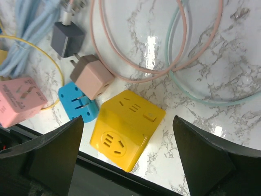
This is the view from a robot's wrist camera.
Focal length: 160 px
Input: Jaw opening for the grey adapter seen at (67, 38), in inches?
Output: Just about 1.5in.
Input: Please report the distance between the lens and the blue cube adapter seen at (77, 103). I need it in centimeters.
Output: Estimated at 23.7cm.
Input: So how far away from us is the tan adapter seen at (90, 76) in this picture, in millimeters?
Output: I'd say 195mm.
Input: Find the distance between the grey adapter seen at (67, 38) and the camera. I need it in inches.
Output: 7.4in or so.
